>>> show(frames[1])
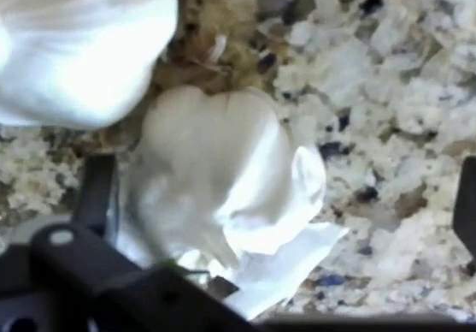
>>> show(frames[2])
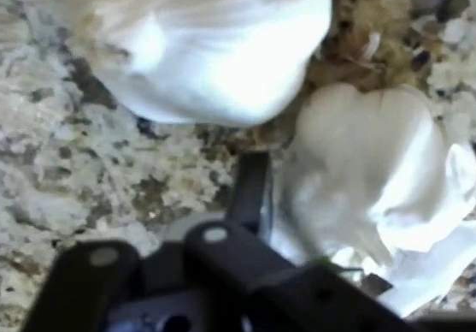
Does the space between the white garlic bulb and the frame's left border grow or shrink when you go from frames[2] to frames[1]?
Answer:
Shrink
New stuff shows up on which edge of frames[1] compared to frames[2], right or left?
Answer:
Right
